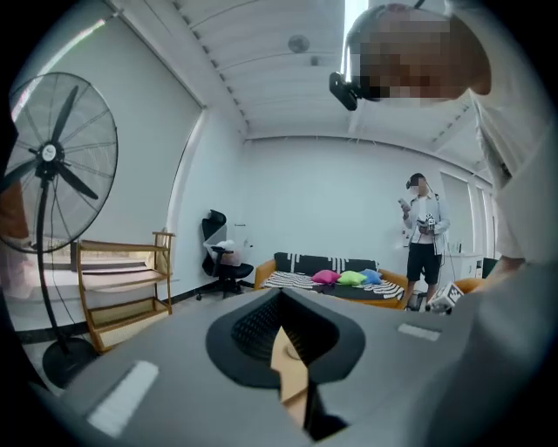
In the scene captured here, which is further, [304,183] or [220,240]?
[304,183]

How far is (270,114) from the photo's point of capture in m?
1.896

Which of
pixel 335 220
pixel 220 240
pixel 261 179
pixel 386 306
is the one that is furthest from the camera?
pixel 261 179

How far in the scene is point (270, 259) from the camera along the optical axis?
201.7cm

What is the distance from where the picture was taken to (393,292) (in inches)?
41.32

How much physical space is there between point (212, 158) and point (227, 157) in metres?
0.382

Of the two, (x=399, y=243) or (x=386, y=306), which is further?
(x=399, y=243)

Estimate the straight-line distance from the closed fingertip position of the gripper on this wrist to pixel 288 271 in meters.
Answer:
1.823

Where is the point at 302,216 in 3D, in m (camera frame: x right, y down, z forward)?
(0.381, -0.123, 2.008)

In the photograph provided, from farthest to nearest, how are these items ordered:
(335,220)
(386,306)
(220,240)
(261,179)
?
(261,179)
(335,220)
(220,240)
(386,306)

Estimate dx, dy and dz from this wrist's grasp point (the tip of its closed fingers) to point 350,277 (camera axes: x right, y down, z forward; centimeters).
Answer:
(81.9, 55.2, 122.2)

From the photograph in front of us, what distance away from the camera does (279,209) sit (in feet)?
6.867

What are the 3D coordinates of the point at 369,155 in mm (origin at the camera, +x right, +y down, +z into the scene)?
(1606, -1206, 1905)

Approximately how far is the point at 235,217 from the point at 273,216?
0.666 metres

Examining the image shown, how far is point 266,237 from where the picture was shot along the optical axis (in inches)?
81.68

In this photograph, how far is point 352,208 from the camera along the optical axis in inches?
73.66

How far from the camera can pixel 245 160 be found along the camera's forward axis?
233.7cm

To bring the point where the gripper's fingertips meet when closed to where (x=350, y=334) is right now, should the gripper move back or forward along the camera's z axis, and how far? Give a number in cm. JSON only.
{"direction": "back", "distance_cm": 6.0}

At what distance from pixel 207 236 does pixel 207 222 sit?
0.600 feet

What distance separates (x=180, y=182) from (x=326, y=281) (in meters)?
1.983

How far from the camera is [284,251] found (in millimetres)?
1992

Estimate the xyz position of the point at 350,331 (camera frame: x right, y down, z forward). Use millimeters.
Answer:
(37, 55, 51)

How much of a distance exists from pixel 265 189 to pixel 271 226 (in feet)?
2.143

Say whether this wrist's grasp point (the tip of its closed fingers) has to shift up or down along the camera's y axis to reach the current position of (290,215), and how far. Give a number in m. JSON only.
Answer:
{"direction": "up", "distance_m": 0.192}

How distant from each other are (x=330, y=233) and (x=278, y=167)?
4.641 ft

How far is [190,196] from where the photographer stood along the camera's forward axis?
1322mm
